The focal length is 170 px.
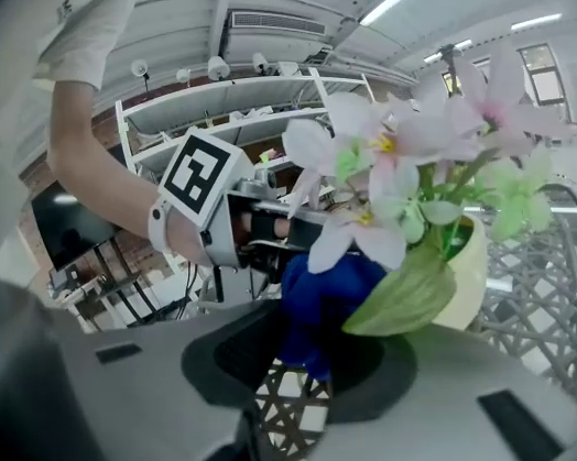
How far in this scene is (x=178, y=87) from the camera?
1430 mm

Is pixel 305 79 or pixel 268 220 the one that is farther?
pixel 305 79

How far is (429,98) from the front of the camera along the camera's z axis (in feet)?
9.916

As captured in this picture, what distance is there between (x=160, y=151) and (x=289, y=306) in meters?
1.491

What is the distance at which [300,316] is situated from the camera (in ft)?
0.304

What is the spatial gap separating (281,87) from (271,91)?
4.88 inches

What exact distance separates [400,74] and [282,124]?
3927 millimetres

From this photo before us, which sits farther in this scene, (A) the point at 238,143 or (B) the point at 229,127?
(A) the point at 238,143

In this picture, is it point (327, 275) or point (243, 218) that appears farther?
point (243, 218)

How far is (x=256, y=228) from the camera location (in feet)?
0.447

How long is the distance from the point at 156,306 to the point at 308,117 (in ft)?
9.360

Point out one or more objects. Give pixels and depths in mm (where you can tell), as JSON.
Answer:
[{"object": "flower pot", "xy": [476, 273]}, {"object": "cloth", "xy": [322, 313], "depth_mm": 90}]

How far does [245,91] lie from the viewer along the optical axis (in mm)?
1336

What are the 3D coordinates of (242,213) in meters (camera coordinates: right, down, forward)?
(-0.037, -0.013, 0.133)

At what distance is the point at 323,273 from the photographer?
9.6 cm

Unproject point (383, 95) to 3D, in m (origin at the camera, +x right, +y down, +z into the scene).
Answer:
(2.264, -3.252, 2.858)

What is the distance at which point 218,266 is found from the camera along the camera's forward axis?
145 mm

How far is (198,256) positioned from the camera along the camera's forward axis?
0.145 m
